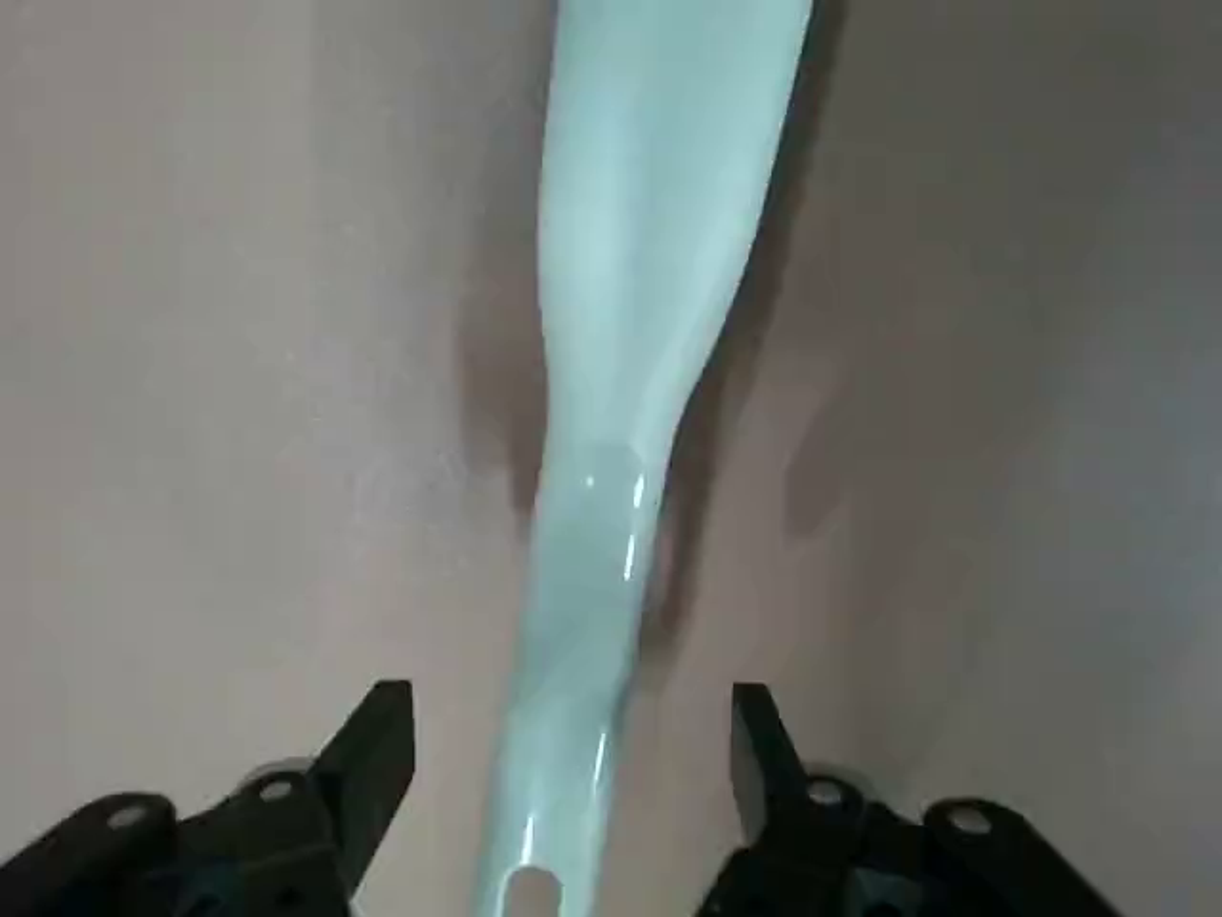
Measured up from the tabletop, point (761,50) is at 3 cm.
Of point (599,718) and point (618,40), point (618,40) is lower.
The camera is 18 cm above the tabletop.
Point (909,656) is 0 cm above the tabletop.
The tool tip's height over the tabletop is 5 cm.
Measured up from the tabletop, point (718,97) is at 4 cm.
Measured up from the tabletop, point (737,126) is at 4 cm.
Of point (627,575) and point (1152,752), point (1152,752) is lower.
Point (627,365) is 4 cm above the tabletop.
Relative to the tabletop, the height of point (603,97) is 4 cm.
